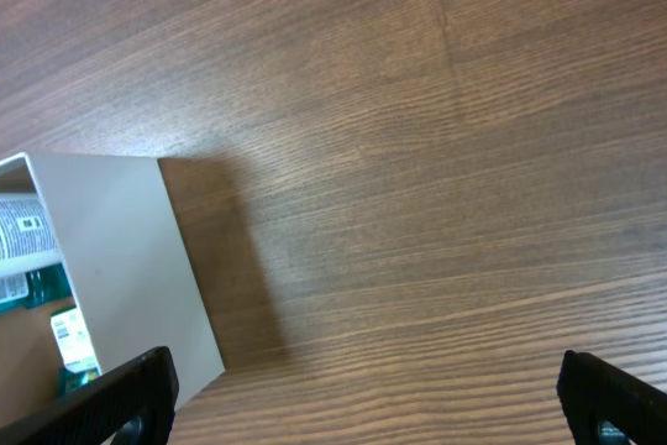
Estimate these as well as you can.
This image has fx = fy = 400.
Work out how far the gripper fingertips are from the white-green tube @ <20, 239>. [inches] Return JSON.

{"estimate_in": 10.7}

